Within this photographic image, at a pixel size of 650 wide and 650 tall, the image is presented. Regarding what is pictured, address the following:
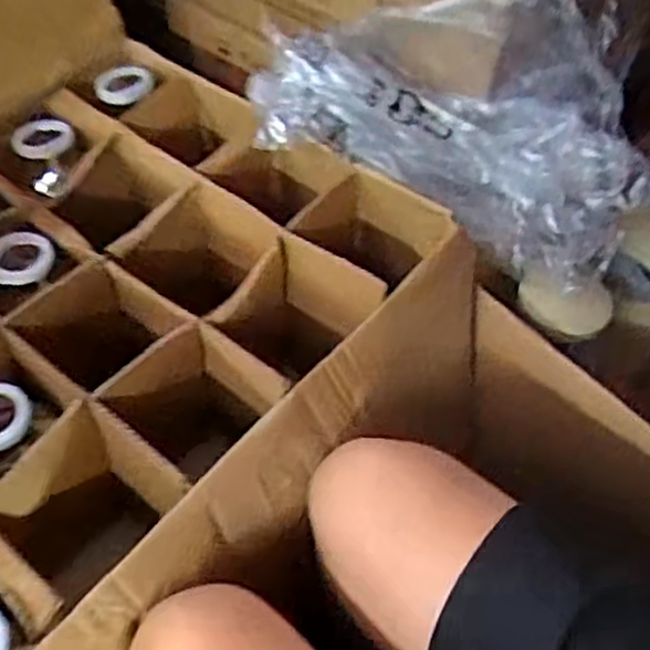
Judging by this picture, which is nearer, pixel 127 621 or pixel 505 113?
pixel 127 621

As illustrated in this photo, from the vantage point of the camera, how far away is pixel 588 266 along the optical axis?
0.749 m

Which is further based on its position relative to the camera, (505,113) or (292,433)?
(505,113)

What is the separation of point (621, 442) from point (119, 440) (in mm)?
428

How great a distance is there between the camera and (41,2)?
801 millimetres

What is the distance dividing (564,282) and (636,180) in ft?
0.359

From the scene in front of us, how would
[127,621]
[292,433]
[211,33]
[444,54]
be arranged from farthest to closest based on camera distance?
[211,33]
[444,54]
[292,433]
[127,621]

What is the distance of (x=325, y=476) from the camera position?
1.807 ft

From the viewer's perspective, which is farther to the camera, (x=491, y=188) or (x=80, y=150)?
(x=80, y=150)

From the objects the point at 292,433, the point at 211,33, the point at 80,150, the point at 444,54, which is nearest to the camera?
the point at 292,433

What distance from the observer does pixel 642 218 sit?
2.701 ft

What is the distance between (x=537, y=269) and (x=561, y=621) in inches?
14.67

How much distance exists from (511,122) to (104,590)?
544 millimetres

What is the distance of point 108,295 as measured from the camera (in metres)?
0.687

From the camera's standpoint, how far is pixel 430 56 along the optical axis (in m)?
0.749

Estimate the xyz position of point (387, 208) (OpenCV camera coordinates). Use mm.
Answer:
(59, -111, 766)

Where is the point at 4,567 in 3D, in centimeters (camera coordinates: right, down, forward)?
(-21.7, 16.5, 52.8)

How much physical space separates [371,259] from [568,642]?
45.9 centimetres

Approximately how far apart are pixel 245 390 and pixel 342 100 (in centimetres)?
27.4

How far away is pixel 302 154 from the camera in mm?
775

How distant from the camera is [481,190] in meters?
0.746

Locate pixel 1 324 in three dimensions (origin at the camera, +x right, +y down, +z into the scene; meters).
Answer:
(-0.266, 0.000, 0.648)

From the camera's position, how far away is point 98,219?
856mm
